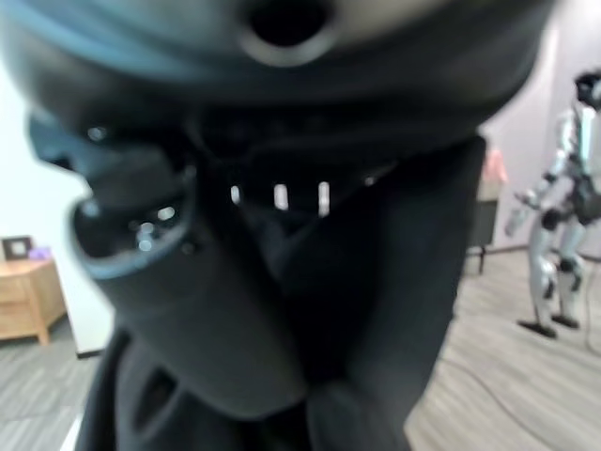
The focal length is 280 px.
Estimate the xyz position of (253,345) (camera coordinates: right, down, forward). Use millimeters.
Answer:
(-10, 24, 61)

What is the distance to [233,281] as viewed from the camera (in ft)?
0.182

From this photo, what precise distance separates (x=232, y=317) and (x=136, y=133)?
0.038 metres

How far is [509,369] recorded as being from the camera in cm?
111.2

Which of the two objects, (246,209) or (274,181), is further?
(246,209)

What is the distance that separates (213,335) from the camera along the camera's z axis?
0.057 meters

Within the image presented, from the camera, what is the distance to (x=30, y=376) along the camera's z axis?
4.479 ft

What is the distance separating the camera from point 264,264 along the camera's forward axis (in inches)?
2.54

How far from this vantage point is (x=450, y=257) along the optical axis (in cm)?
7.1

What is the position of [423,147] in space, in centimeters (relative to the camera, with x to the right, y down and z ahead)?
(2.8, -2.0, 6.4)

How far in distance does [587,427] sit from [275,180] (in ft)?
4.438

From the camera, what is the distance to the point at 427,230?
0.229ft

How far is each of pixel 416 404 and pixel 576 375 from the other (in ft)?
4.817

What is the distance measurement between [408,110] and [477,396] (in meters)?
1.295

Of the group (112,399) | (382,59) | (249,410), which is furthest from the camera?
(112,399)

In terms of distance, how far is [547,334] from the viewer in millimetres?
1275

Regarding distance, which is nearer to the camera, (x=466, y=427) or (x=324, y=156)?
(x=324, y=156)

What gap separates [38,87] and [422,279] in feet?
0.277

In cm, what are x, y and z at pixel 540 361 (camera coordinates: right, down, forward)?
(96.4, 50.4, 113.4)

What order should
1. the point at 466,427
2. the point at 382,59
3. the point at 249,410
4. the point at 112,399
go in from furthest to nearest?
1. the point at 466,427
2. the point at 112,399
3. the point at 249,410
4. the point at 382,59

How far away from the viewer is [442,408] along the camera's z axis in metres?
0.992

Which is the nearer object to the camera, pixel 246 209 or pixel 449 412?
pixel 246 209

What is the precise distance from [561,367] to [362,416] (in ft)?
4.913
